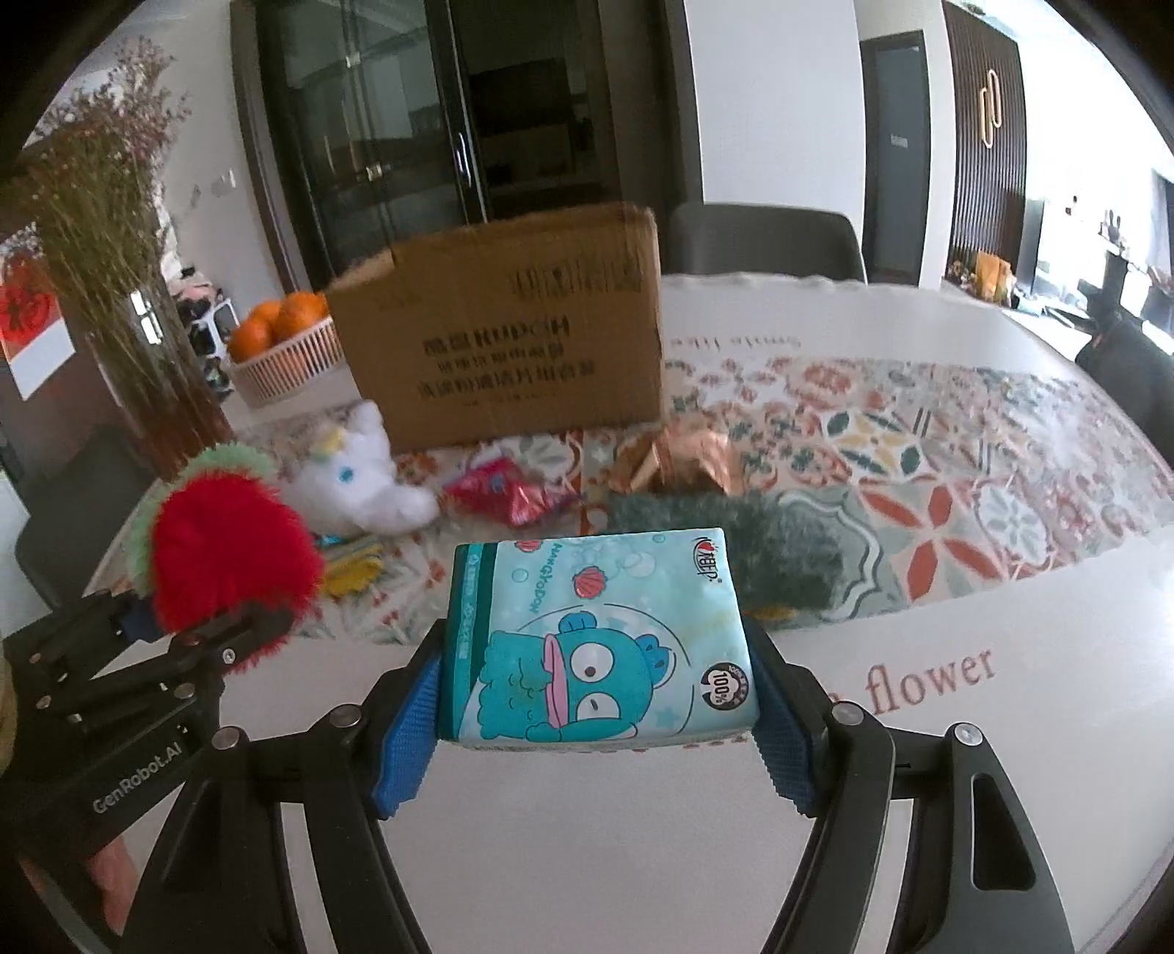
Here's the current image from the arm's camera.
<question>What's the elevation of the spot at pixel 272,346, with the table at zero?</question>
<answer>7.5 cm</answer>
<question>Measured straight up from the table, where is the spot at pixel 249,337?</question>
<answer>10.4 cm</answer>
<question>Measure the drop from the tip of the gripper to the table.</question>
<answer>8.6 cm</answer>
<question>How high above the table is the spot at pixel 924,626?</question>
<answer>0.0 cm</answer>
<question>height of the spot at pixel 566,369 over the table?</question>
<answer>5.8 cm</answer>
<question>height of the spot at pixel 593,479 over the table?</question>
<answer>0.0 cm</answer>
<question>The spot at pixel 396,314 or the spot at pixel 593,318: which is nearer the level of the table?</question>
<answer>the spot at pixel 593,318</answer>
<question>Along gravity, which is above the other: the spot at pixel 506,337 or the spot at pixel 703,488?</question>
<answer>the spot at pixel 506,337</answer>
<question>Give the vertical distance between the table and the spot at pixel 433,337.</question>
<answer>10.0 cm</answer>
